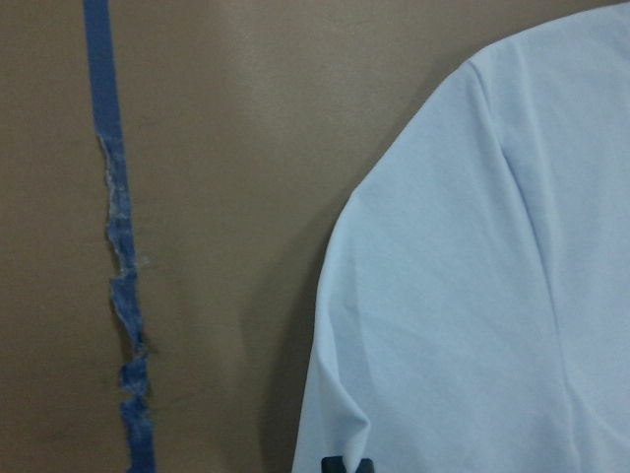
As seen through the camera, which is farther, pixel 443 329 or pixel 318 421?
pixel 443 329

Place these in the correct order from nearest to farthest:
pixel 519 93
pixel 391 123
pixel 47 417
pixel 47 417, pixel 391 123, pixel 519 93

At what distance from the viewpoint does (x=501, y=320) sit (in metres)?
0.214

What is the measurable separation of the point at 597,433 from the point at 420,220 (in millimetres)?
130

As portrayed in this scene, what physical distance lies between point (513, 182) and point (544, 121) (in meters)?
0.046

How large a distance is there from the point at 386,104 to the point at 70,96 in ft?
0.456

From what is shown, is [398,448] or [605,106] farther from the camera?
[605,106]

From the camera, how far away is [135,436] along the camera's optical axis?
0.530ft

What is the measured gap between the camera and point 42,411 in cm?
15.5

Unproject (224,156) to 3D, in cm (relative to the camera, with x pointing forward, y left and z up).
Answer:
(19.4, 3.8, 3.5)

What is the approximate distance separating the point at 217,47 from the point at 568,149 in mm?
193

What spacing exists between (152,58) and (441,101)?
0.138 m

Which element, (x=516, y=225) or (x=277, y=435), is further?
(x=516, y=225)

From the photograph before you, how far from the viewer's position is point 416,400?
0.194 m

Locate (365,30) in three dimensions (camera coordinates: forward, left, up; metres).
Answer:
(0.231, -0.025, 0.105)

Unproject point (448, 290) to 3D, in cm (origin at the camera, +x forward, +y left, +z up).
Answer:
(21.0, -6.1, -2.3)

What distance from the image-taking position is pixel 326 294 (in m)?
0.192

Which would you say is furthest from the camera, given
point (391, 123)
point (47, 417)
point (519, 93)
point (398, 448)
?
point (519, 93)

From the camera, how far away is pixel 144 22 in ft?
0.647

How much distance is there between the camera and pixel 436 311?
0.206 metres

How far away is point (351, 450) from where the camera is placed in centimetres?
16.2

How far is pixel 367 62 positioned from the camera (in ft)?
0.743

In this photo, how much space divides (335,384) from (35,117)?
6.03 inches
